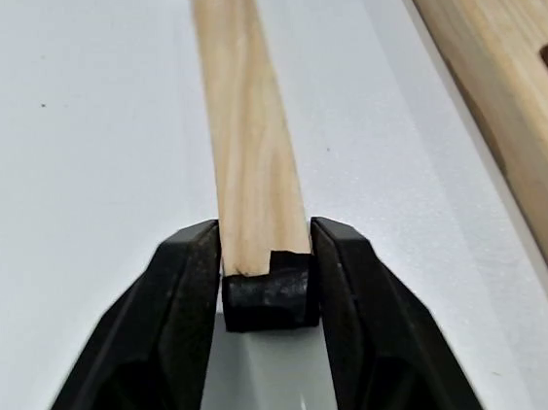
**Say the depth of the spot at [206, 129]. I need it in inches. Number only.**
4.8

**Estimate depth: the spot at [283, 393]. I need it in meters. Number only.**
0.087

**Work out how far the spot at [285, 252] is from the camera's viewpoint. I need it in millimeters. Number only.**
88

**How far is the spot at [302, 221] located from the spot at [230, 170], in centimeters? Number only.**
2.9

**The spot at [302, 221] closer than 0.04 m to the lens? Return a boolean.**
false

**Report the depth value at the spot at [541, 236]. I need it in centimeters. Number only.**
9.4

